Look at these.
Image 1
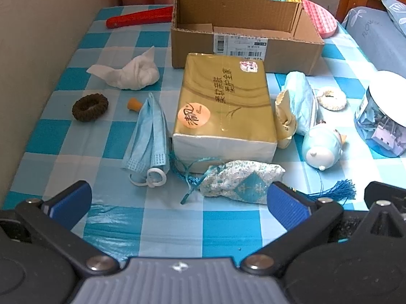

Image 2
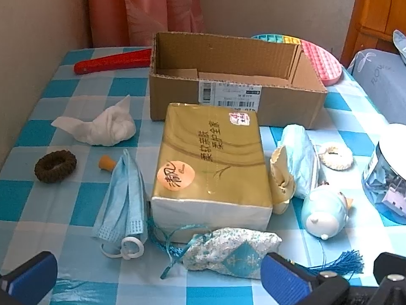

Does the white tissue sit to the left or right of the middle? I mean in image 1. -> left
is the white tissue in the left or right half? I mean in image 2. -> left
